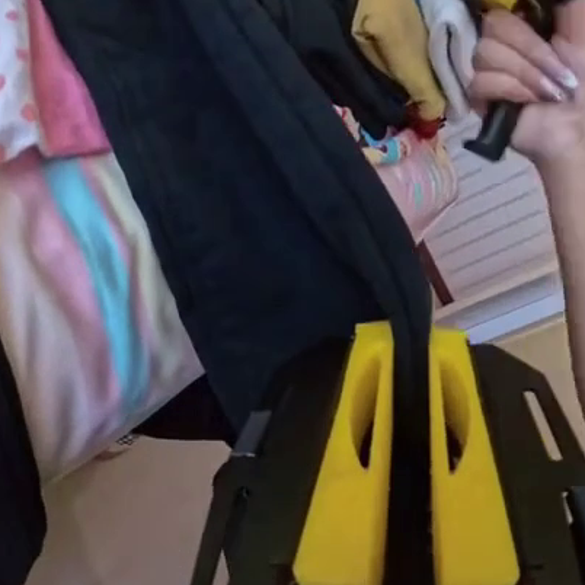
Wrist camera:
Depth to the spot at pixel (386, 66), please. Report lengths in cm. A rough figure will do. roughly 56 cm
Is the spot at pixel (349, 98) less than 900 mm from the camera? yes
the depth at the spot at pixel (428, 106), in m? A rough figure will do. roughly 0.63 m
